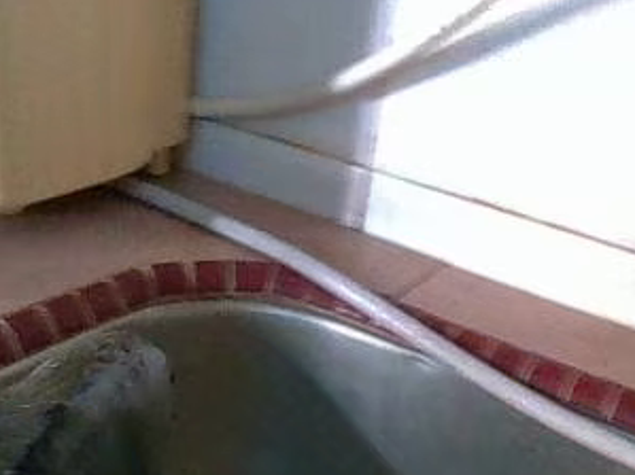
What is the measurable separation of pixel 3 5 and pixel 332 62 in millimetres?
168

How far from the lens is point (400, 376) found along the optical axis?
37.7 centimetres

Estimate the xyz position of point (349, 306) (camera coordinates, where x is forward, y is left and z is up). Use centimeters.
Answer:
(39.2, -1.5, -3.2)

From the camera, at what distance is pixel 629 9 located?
37.4 centimetres

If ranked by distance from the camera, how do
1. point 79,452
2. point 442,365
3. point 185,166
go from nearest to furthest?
point 79,452, point 442,365, point 185,166

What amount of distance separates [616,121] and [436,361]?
14.0 centimetres

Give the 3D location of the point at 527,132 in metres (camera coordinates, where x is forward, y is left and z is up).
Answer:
(0.414, -0.102, 0.051)

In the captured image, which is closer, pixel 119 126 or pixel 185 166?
pixel 119 126

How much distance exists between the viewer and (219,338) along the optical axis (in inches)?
16.00

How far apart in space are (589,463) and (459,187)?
16.4cm

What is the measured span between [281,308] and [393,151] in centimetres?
11.1

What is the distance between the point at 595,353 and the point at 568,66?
0.437ft

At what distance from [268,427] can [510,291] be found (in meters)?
0.140

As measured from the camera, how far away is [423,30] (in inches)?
16.56

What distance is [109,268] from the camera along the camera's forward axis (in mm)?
395

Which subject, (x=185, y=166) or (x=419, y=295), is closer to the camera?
(x=419, y=295)

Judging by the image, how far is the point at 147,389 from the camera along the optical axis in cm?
9.2

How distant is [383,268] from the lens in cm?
43.5

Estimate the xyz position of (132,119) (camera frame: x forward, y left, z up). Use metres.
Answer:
(0.444, 0.093, 0.059)

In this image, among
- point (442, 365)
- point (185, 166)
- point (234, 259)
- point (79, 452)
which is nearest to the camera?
point (79, 452)

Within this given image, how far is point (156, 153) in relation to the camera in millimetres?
489

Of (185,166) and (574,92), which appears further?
(185,166)

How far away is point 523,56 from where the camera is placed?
0.405 meters
